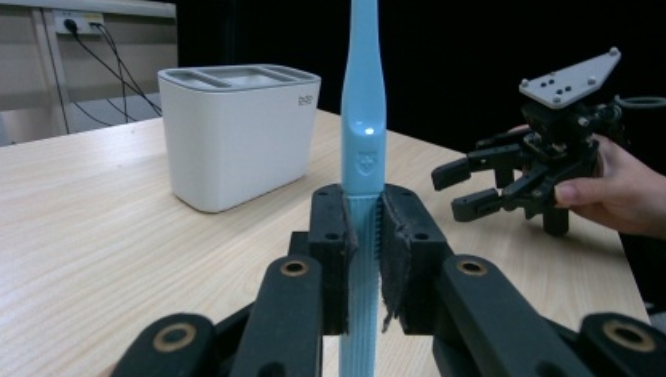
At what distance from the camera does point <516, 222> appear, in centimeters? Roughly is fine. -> 39 centimeters.
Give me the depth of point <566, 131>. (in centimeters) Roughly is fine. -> 30 centimeters.
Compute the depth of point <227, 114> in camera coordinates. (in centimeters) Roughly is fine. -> 27 centimeters.
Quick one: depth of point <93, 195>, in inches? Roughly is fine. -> 12 inches.
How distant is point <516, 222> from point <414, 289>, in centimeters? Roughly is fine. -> 37 centimeters.
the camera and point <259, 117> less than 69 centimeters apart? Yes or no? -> Yes.
